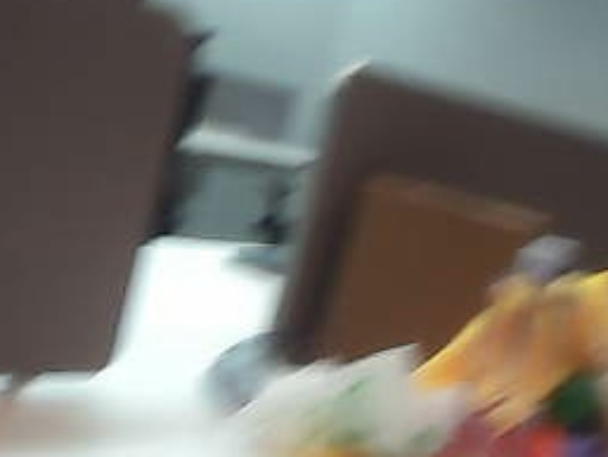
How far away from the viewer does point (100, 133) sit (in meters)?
0.859

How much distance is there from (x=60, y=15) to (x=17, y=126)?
0.286 ft

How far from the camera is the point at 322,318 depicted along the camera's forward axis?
1.126m

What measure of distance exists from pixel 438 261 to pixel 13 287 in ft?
1.495

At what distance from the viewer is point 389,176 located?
118.0 centimetres

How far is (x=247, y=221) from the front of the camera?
4778mm

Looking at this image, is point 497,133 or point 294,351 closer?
point 294,351

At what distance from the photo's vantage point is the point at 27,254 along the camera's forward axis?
848 mm

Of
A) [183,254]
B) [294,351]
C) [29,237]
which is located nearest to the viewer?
[29,237]

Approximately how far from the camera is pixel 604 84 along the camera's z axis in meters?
4.105

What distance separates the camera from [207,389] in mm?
1069

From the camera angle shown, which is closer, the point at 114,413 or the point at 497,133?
the point at 114,413

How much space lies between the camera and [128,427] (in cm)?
91.1

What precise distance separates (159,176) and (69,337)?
0.157 m

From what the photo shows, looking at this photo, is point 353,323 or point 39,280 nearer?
point 39,280

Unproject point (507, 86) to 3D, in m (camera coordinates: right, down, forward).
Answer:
(0.812, -0.562, 4.414)

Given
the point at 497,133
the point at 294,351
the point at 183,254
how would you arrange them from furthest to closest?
the point at 183,254 → the point at 497,133 → the point at 294,351

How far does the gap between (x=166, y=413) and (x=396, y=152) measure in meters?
0.397

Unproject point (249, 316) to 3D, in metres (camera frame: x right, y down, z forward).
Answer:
(-0.077, 0.124, 1.515)

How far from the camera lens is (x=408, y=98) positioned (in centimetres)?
118.5

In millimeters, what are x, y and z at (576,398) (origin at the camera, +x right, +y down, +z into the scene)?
(235, 147, 929)

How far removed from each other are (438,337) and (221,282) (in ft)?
2.172

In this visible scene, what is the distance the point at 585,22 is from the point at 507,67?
1.183ft
